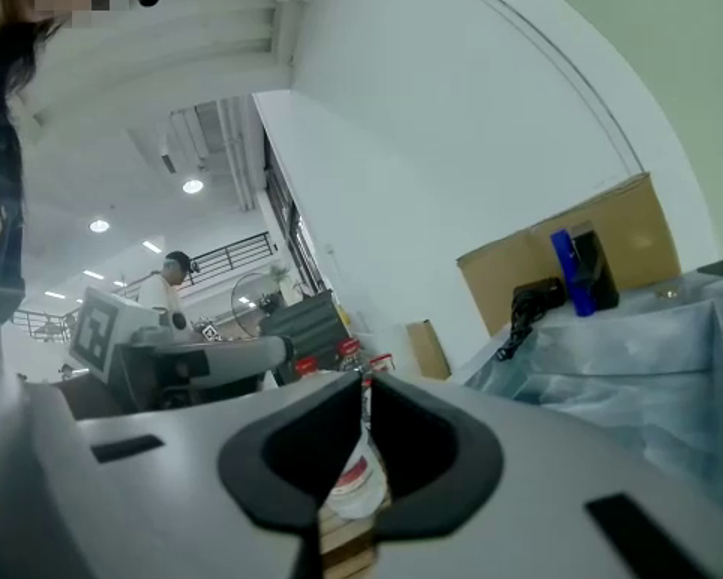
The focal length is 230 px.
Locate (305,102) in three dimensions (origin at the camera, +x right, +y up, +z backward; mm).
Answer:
(-399, 1271, -1230)

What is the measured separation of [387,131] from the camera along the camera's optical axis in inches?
30.26

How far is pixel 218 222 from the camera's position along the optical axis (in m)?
5.626

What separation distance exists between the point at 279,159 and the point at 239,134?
2.622 m

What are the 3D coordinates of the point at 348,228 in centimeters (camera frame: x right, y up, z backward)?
(-8.6, 40.0, -145.5)

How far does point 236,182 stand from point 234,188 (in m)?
0.453

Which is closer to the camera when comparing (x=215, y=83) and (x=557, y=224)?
(x=557, y=224)

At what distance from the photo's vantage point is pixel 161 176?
3759 mm

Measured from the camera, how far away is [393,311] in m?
1.391

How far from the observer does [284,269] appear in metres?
1.587

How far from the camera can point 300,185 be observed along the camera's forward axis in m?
1.969

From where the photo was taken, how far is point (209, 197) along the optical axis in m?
5.057

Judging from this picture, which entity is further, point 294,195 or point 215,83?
point 294,195

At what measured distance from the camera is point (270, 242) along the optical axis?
6101 mm

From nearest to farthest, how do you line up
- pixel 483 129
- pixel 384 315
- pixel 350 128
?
pixel 483 129, pixel 350 128, pixel 384 315

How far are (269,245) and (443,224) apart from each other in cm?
617.5

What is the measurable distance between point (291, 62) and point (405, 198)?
141.6 centimetres

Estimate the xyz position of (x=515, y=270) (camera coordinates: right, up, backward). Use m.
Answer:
(0.432, 0.044, -0.563)

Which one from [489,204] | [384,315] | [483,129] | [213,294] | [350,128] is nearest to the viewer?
[483,129]

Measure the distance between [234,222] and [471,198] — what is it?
671.5 cm

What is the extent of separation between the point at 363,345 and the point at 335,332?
7.51 inches

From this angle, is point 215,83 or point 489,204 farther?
point 215,83

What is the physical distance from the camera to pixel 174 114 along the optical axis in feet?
9.186
